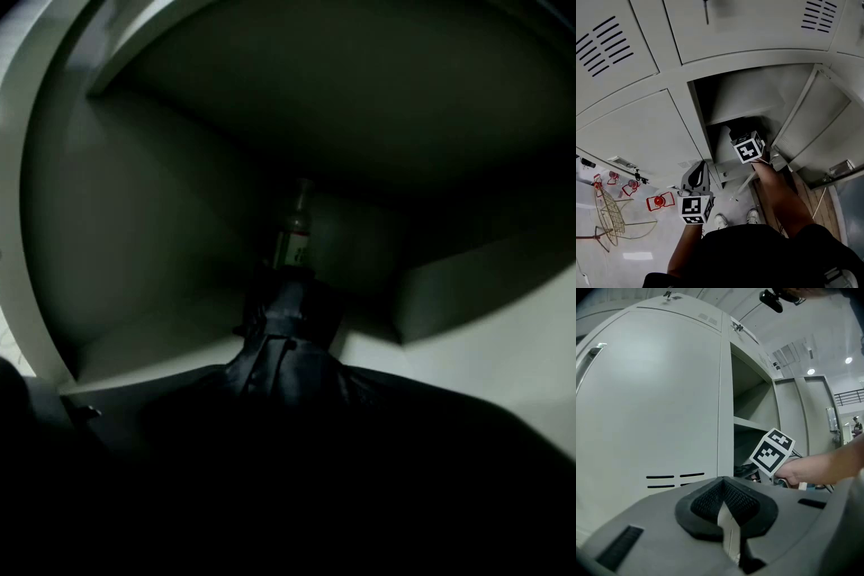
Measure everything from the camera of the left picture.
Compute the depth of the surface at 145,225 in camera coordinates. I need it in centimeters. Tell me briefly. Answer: In this image, the depth of the surface at 145,225 is roughly 11.7cm.
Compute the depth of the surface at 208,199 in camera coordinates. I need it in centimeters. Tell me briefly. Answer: In this image, the depth of the surface at 208,199 is roughly 17.5cm.
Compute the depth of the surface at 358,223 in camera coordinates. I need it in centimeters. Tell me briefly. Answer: In this image, the depth of the surface at 358,223 is roughly 30.5cm.
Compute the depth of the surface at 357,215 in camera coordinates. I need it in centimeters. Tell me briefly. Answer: In this image, the depth of the surface at 357,215 is roughly 30.1cm.
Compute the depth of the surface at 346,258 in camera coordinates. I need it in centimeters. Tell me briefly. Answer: In this image, the depth of the surface at 346,258 is roughly 33.4cm.
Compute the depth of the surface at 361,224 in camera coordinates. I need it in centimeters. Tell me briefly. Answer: In this image, the depth of the surface at 361,224 is roughly 30.4cm.
